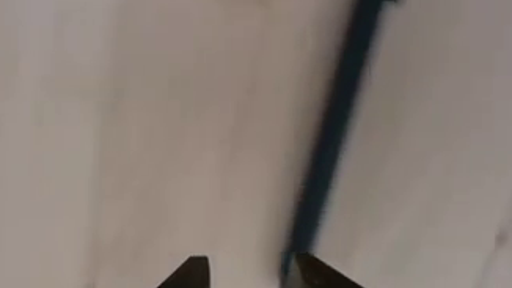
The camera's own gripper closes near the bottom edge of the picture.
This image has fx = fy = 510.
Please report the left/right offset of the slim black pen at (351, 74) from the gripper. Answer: 0.038 m right
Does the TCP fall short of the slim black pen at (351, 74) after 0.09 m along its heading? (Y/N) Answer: N
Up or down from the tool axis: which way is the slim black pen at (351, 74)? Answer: up
